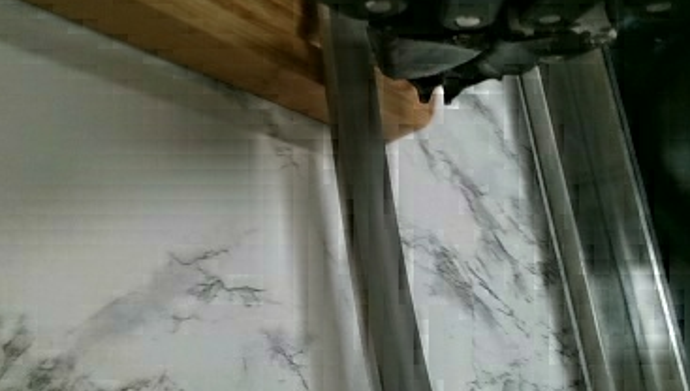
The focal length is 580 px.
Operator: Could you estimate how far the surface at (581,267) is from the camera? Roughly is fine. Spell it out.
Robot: thirty-one centimetres
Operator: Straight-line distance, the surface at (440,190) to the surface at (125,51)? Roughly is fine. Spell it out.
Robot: fifteen centimetres
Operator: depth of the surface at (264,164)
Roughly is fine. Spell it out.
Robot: nineteen centimetres
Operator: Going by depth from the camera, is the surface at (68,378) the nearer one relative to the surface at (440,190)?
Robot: yep
